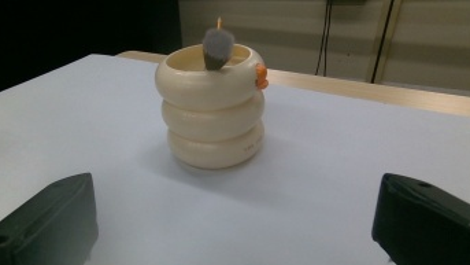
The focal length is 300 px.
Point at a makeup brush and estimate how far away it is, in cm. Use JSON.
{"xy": [219, 37], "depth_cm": 22.1}
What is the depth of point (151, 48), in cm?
126.6
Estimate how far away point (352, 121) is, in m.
0.34
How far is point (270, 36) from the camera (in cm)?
150.0
